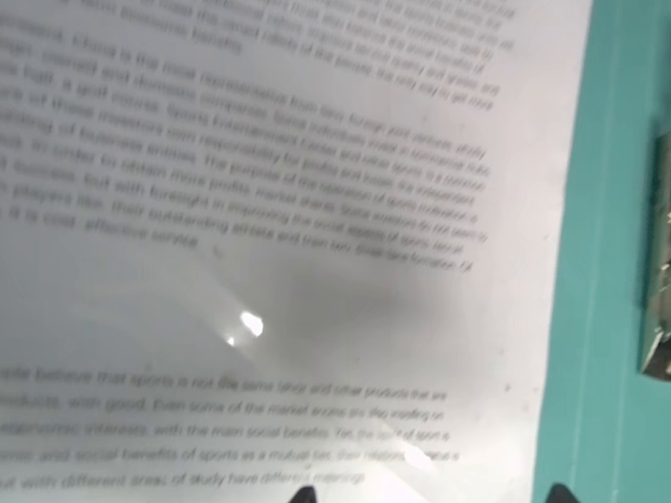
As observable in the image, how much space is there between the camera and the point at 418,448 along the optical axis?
0.134 m

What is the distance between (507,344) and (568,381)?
0.031 metres

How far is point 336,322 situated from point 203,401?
0.139 ft

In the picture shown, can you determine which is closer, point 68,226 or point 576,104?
point 68,226

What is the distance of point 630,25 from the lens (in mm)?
154

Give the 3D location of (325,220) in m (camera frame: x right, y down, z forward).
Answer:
(-0.002, -0.009, 0.135)

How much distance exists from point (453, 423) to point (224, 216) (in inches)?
3.83

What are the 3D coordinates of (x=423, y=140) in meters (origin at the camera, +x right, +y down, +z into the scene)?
(0.031, -0.036, 0.140)

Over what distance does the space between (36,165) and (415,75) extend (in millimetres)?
109

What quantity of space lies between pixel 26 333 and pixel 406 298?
3.99 inches

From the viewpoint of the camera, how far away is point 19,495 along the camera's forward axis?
122 millimetres

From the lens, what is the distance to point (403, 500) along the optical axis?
0.132 metres

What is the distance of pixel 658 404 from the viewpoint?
144 millimetres

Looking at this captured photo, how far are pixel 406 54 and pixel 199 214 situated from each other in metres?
0.082

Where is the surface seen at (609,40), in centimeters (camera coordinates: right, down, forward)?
(11.2, -8.1, 15.2)

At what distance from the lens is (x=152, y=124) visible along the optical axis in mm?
132

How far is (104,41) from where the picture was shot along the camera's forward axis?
0.132 metres

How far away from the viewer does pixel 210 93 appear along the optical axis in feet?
0.439

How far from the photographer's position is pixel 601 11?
15.2 centimetres
